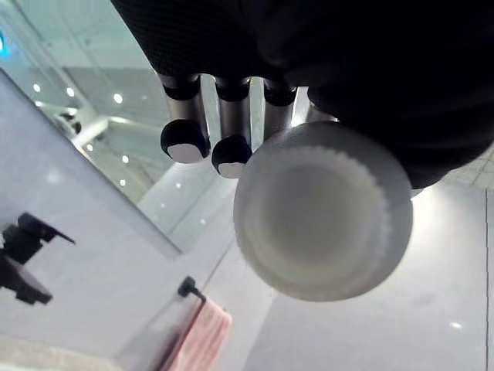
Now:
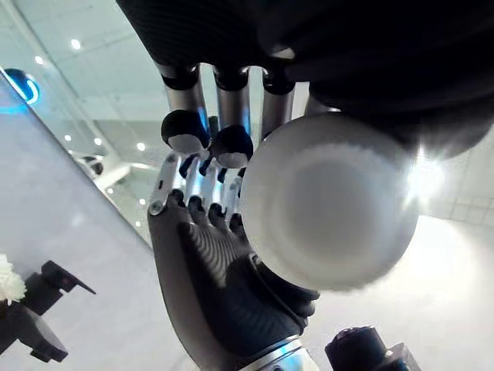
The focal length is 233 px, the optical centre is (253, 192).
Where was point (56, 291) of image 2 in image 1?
[36, 241]
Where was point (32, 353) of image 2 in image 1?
[16, 296]
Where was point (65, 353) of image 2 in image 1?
[50, 296]
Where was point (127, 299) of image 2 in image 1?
[111, 250]
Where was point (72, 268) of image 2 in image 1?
[50, 220]
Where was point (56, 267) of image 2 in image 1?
[33, 219]
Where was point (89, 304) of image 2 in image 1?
[73, 254]
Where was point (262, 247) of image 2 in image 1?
moved
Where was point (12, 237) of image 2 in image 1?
out of view
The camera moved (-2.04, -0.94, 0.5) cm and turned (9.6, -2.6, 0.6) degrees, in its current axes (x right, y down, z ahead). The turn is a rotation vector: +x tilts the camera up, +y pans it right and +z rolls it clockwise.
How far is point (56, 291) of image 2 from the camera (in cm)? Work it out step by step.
Match in image 1: (36, 241)
Lens distortion: small
With the camera's turn undone = (36, 241) rotated by (-9.6, 2.6, -0.6) degrees = (45, 283)
Shift in x = 45 - 56 = -11 px
Pixels from centre = 45 - 253 = -208 px
Depth = (focal length * move right - pixels from centre * move ahead) / shift = (233 * (-2.04) - (-208) * 0.5) / (-11) = (-475.32 - (-104)) / (-11) = -371.32 / (-11) = 33.8 cm
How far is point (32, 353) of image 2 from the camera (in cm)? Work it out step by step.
Match in image 1: (16, 296)
Lens distortion: small
With the camera's turn undone = (16, 296) rotated by (-9.6, 2.6, -0.6) degrees = (17, 343)
Shift in x = 17 - 32 = -15 px
Pixels from centre = 17 - 253 = -236 px
Depth = (focal length * move right - pixels from centre * move ahead) / shift = (233 * (-2.04) - (-236) * 0.5) / (-15) = (-475.32 - (-118)) / (-15) = -357.32 / (-15) = 23.8 cm
